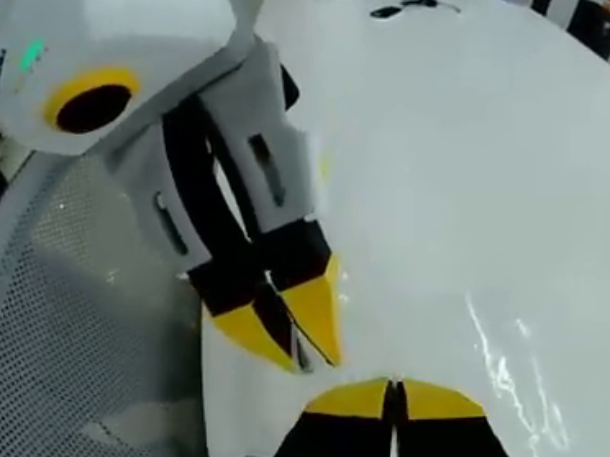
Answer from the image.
What distance separates the spot at pixel (x=179, y=326) from the camera? Answer in a sentence. The camera sees the spot at pixel (x=179, y=326) at a depth of 0.269 meters.
camera to the spot at pixel (x=253, y=374) distance pls
Answer in a sentence. Seen from the camera, the spot at pixel (x=253, y=374) lies at a depth of 0.244 meters.
how far away is the spot at pixel (x=335, y=349) from the camera in this shot
Answer in a sentence. The distance from the camera to the spot at pixel (x=335, y=349) is 0.142 meters.
